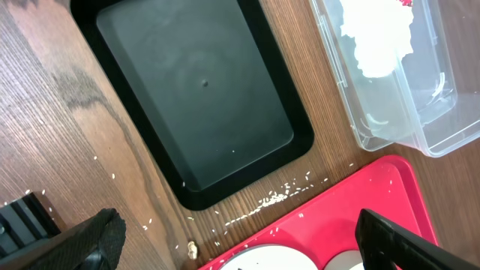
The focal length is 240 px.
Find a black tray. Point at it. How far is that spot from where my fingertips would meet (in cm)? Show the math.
Where the fingertips would meet: pixel (238, 221), depth ≈ 9.5 cm
Black tray: pixel (187, 52), depth ≈ 30.3 cm
Forward = object depth - fingertip depth = 30.3 - 9.5 = 20.8 cm
Right of the fingertips ≈ -6.5 cm
Down from the fingertips ≈ -13.7 cm
Straight-line distance = √(forward² + right² + down²) = √(20.8² + (-6.5)² + (-13.7)²) = 25.7 cm
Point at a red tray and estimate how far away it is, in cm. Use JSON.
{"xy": [316, 229], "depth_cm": 37.3}
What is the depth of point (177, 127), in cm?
31.1
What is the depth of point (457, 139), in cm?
28.4
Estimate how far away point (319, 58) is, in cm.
34.2
